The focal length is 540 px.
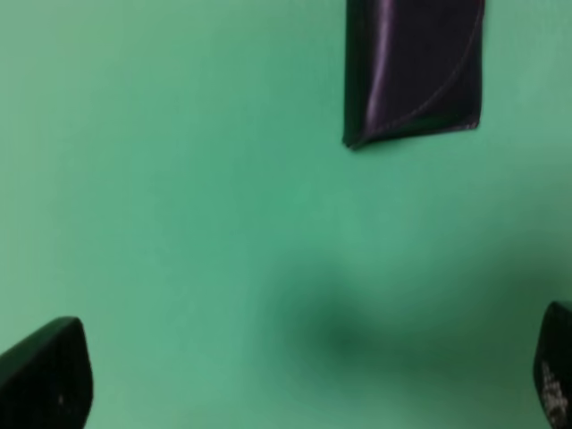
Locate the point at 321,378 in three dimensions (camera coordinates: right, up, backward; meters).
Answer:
(0.017, -0.089, -0.301)

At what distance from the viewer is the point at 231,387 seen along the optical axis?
30.2cm

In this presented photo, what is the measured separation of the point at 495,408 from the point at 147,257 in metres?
0.21

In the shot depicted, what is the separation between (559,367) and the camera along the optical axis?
0.375ft

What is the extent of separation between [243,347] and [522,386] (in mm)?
157

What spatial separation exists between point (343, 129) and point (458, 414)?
0.17m

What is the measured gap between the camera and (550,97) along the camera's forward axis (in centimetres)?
28.3

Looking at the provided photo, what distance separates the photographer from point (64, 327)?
0.371 ft

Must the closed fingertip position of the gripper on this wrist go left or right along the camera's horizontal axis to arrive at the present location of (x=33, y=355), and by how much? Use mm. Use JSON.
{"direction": "left", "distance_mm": 51}

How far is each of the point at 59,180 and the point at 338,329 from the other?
0.17 meters

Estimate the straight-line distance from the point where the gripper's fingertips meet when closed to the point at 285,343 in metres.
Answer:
0.18

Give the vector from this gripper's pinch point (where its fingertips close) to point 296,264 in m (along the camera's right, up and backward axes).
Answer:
(-0.001, 0.005, -0.168)

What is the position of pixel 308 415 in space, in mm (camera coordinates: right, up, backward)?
(10, -110, -304)

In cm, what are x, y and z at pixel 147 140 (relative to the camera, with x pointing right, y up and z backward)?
(-7.4, 4.0, -28.1)

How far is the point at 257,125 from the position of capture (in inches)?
11.05

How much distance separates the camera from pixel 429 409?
30.5 cm

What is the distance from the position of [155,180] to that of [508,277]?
0.20 meters

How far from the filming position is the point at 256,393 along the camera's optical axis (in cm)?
30.3

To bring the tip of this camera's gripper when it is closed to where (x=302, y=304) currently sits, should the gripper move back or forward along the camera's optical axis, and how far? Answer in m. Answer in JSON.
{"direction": "forward", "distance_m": 0.171}

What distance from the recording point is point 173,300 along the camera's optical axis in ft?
0.96

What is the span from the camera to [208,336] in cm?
29.7

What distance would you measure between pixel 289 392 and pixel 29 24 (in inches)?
9.22
